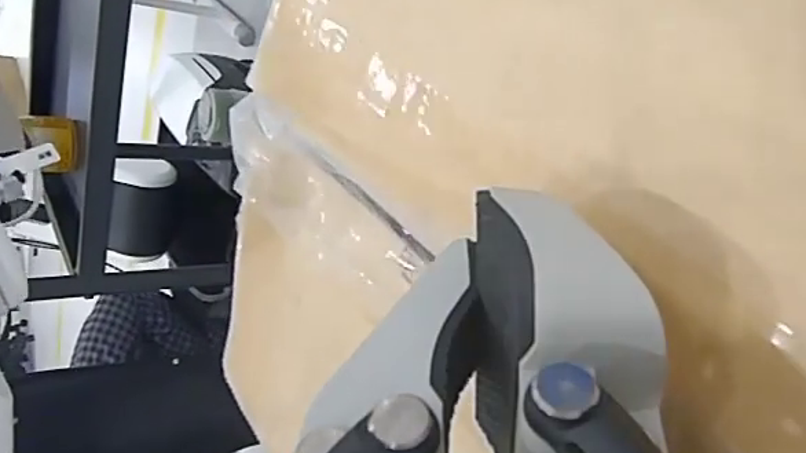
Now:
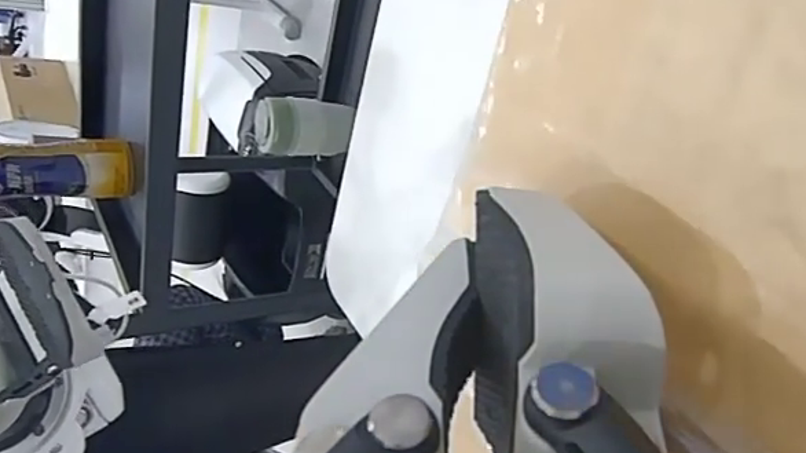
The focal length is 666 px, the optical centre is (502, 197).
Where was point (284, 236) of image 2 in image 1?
[225, 229]
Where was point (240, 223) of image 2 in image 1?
[186, 223]
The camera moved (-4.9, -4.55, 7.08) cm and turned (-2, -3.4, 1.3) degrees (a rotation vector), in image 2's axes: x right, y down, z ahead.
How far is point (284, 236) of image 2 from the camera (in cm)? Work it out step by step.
Same point in image 1: (225, 229)
Lens distortion: small
Corrected for the turn = (225, 229) rotated by (2, 3.4, -1.3) degrees = (271, 211)
Parallax in y = 211 - 236 = -25 px
Pixels from centre = 211 - 197 = 14 px
Depth = (focal length · move down - pixels from centre · move ahead) / parallax = (666 · (-4.55) - 14 · 7.08) / (-25) = (-3030.3 - 99.12) / (-25) = -3129.42 / (-25) = 125.2 cm
